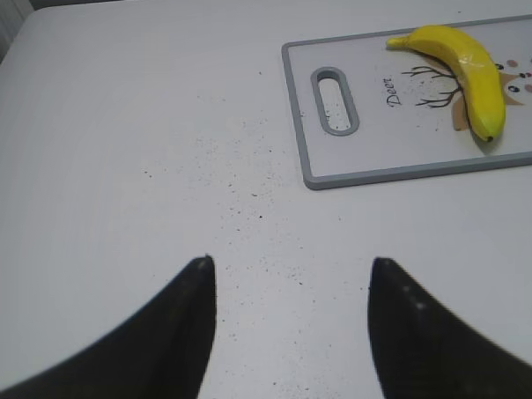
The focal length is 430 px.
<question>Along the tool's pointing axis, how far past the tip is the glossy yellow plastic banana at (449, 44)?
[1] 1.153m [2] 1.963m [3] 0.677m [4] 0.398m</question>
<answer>4</answer>
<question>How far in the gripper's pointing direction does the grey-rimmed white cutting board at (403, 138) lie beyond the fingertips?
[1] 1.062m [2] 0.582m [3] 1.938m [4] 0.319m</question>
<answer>4</answer>
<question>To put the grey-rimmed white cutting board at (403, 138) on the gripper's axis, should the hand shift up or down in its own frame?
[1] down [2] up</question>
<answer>1</answer>
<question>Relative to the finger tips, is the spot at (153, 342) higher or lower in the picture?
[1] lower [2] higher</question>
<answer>1</answer>
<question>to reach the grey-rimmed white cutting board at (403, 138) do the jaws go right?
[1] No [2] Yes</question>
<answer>2</answer>
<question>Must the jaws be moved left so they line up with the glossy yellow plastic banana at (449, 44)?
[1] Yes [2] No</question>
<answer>2</answer>
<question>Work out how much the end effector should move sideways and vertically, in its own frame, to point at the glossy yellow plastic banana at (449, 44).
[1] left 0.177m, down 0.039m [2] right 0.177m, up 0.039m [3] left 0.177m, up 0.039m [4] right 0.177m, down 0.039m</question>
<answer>2</answer>
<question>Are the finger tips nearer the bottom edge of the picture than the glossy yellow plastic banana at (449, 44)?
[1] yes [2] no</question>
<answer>1</answer>
